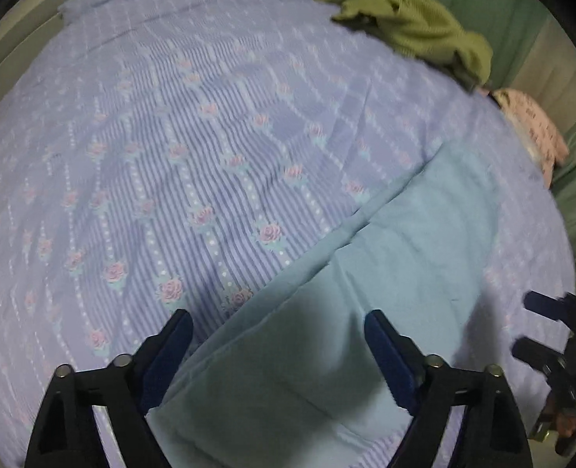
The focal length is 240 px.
Is the camera more than 88 mm away from point [250, 197]? yep
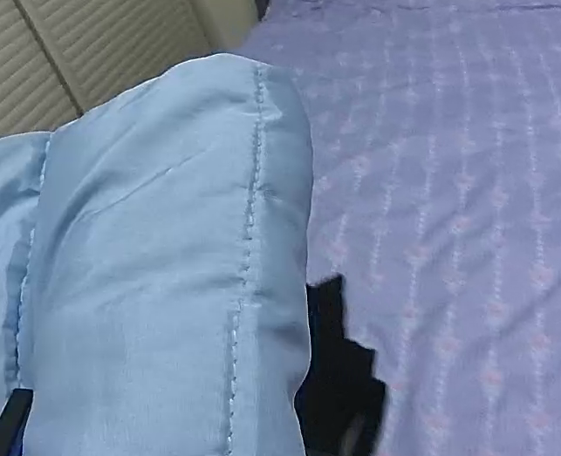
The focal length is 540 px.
Is the camera more than 2500 mm away from point [119, 28]? nope
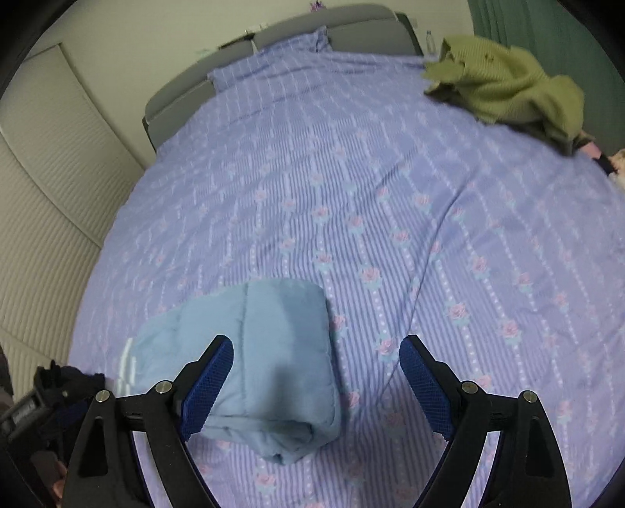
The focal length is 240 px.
Is the camera more than 500 mm away from point [271, 247]? nope
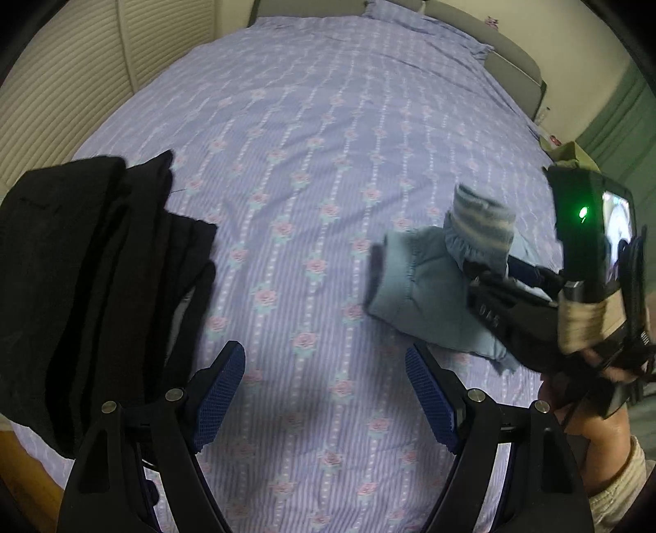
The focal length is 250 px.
Is the camera more than 160 mm away from point [383, 178]? yep
